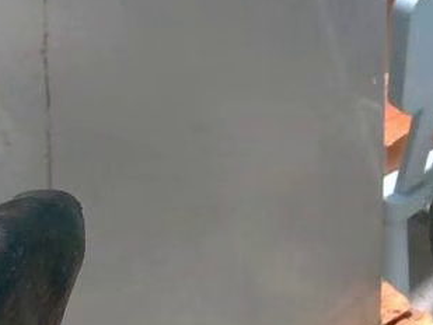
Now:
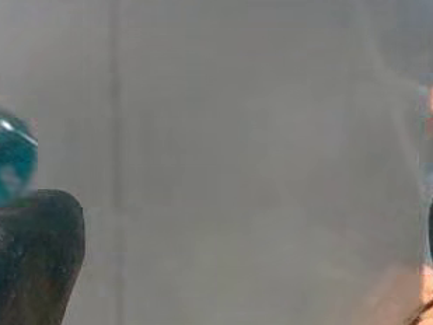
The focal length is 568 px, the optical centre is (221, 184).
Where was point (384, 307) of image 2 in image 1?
[339, 323]
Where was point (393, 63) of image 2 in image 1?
[340, 87]
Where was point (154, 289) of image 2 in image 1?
[91, 291]
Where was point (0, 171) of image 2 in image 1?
out of view
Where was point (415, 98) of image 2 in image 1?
[365, 121]
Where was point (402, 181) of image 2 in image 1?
[355, 200]
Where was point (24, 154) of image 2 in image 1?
out of view
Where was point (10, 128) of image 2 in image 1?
out of view
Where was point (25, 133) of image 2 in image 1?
out of view
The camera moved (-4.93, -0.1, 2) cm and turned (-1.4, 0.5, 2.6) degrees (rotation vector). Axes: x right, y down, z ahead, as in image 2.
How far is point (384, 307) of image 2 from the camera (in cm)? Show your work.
Same point in image 1: (339, 323)
Lens distortion: small
Without the rotation = (339, 323) rotated by (1.4, -0.5, -2.6) degrees = (339, 303)
Disparity in x = 339 - 384 = -45 px
Pixels from centre = 339 - 221 = 118 px
Depth = (focal length * move right - pixels from centre * move ahead) / disparity = (568 * (-4.93) - 118 * 2) / (-45) = (-2800.24 - 236) / (-45) = -3036.24 / (-45) = 67.5 cm
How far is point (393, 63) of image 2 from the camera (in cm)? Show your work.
Same point in image 1: (340, 87)
Lens distortion: small
Without the rotation = (340, 87) rotated by (1.4, -0.5, -2.6) degrees = (331, 68)
Disparity in x = 331 - 393 = -62 px
Pixels from centre = 331 - 221 = 110 px
Depth = (focal length * move right - pixels from centre * move ahead) / disparity = (568 * (-4.93) - 110 * 2) / (-62) = (-2800.24 - 220) / (-62) = -3020.24 / (-62) = 48.7 cm
